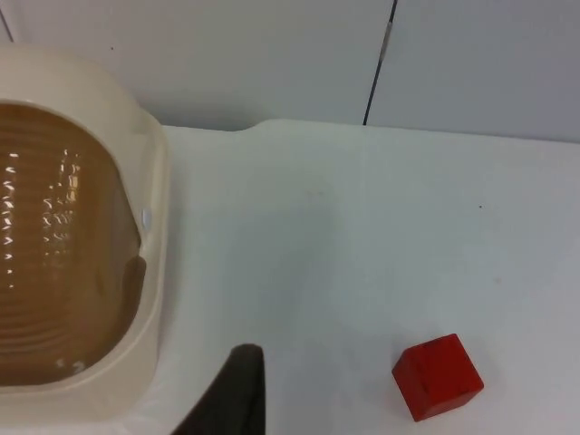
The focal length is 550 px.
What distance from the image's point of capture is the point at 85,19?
22.83 inches

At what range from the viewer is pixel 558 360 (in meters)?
0.525

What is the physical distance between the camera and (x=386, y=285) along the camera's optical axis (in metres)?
0.559

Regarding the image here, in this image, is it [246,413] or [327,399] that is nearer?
[246,413]

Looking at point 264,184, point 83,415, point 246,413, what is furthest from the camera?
point 264,184

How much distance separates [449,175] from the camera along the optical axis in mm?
652

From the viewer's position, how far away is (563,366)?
522 millimetres

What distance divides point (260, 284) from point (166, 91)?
271mm

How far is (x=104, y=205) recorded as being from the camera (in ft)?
1.145

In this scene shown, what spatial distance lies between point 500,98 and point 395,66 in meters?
0.134

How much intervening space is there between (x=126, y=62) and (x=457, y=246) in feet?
1.372

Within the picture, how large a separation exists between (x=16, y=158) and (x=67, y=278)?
0.249 feet

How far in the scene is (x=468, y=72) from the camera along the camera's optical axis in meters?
0.613

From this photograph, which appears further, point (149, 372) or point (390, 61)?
point (390, 61)

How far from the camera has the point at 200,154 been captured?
0.647 meters

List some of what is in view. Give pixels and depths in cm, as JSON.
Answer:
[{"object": "box", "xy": [154, 272], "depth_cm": 39.0}, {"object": "red block", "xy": [437, 376], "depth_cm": 45.1}, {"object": "grey partition wall", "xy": [271, 54], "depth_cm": 60.6}]

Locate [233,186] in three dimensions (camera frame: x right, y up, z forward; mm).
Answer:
(-63, 53, 623)

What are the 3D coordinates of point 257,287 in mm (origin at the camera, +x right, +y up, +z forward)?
(-31, -54, 548)
